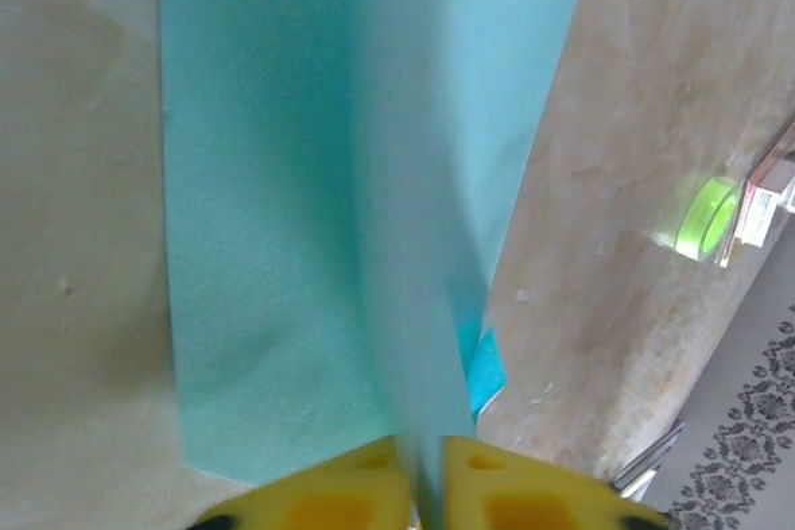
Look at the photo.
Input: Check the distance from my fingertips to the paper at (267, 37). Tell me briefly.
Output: Around 7.5 cm to the paper.
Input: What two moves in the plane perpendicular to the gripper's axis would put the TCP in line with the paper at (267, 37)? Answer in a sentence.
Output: The gripper should go 2.5 cm left and 6.8 cm up.
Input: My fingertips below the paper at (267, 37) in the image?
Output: Yes.
